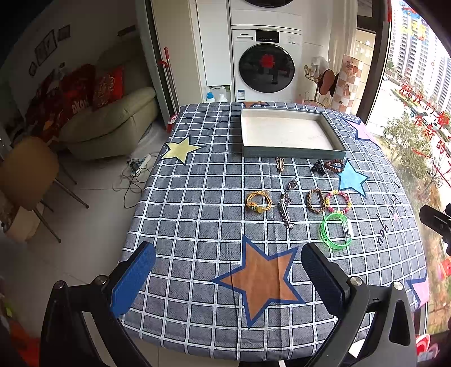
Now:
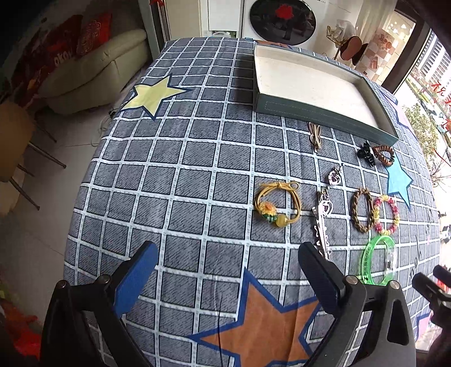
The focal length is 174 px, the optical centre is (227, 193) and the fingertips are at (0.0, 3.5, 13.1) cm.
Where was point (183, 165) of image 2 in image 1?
[206, 188]
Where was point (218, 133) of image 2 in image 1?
[223, 170]
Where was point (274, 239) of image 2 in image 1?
[257, 219]
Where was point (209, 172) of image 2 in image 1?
[220, 191]
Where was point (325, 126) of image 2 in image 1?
[288, 157]
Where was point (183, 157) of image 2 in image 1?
[206, 184]
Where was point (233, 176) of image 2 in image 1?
[233, 191]
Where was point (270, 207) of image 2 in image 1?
[254, 204]
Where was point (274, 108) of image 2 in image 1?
[254, 153]
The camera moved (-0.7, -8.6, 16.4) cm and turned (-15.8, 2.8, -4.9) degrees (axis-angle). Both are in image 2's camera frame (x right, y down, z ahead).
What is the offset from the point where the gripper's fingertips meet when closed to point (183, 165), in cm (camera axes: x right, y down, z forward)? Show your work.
In image 1: (206, 188)
Lens distortion: small
With the camera's turn undone = (206, 188) rotated by (15.8, -2.8, 4.9) degrees = (199, 136)
Shift in y = 136 − 165 = -29 px
Pixels from centre = 136 − 193 = -57 px
Depth = (focal length × move down − pixels from centre × move ahead) ÷ shift = (174 × (-8.6) − (-57) × 16.4) ÷ (-29) = (-1496.4 − (-934.8)) ÷ (-29) = -561.6 ÷ (-29) = 19.4 cm
Right of the camera = (x − centre x) × depth ÷ focal length = (183 − 227) × 19.4 ÷ 174 = -4.9 cm
Down from the camera = (y − centre y) × depth ÷ focal length = (165 − 193) × 19.4 ÷ 174 = -3.1 cm
From the fingertips = (right, down, depth) − fingertips = (-4.9, -3.1, 19.4) − (0.0, 3.5, 13.1) = (-4.9, -6.6, 6.3) cm
Would closing now pinch that exact spot? no
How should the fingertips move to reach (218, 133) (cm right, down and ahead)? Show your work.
In image 1: (223, 170)
Lens distortion: too large to triangulate
Depth ≈ 21.8 cm
Right of the camera ≈ -1.2 cm
Down from the camera ≈ -7.8 cm
From the fingertips = (right, down, depth) − fingertips = (-1.2, -7.8, 21.8) − (0.0, 3.5, 13.1) = (-1.2, -11.3, 8.7) cm
Would closing now pinch that exact spot? no
